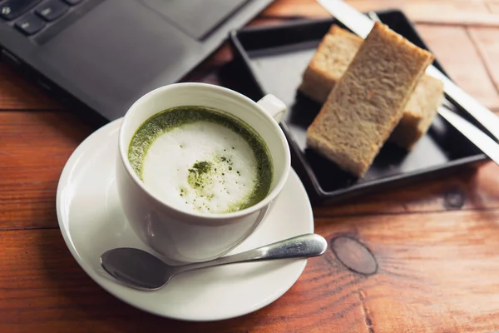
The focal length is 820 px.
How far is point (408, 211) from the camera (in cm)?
52.6
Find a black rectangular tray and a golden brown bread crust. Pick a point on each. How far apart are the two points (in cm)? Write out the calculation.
Black rectangular tray: at (314, 170), depth: about 52.9 cm
Golden brown bread crust: at (368, 101), depth: about 54.4 cm
Difference in the image plane: about 5.9 cm
Depth difference = 54.4 - 52.9 = 1.5 cm
Straight-line distance = sqrt(difference in the image plane^2 + depth difference^2) = sqrt(5.9^2 + 1.5^2) = 6.1 cm
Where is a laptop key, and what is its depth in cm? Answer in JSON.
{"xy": [30, 24], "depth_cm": 50.6}
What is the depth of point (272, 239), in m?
0.455
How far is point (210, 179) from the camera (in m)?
0.422
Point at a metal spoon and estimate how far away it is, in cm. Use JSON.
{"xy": [162, 272], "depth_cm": 42.1}
